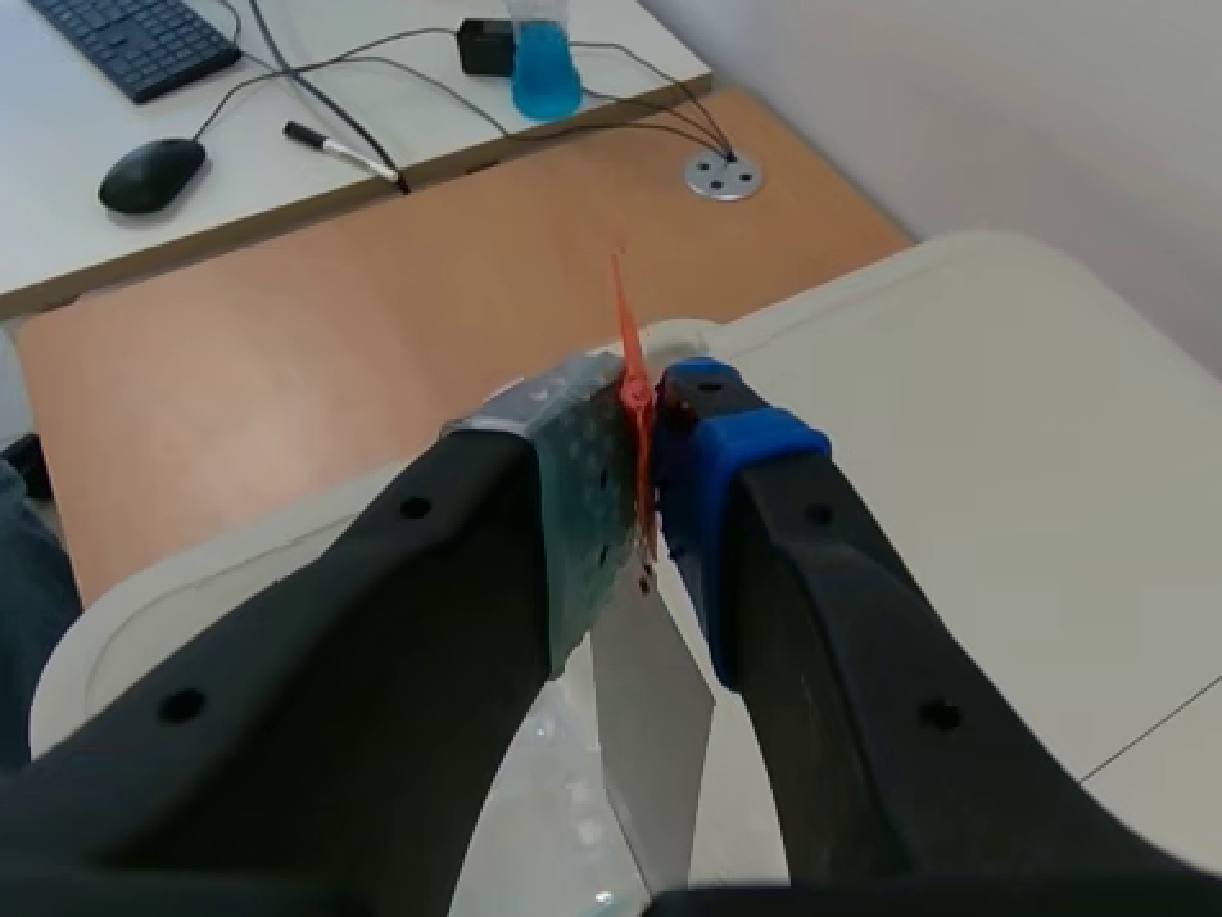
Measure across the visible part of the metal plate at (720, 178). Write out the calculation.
Physical span ≈ 7.5 cm
Edge pixels: (684, 177), (763, 177)
Span in the image = 763 - 684 = 79 px
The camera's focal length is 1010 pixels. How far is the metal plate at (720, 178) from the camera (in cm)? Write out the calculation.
Depth = focal length * physical span / span in the image = 1010 * 7.5 / 79 = 95.9 cm
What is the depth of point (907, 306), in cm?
53.7
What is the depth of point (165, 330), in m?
0.796
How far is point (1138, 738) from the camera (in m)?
0.389
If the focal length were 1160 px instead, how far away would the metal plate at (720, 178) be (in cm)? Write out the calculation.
Depth = focal length * physical span / span in the image = 1160 * 7.5 / 79 = 110.1 cm
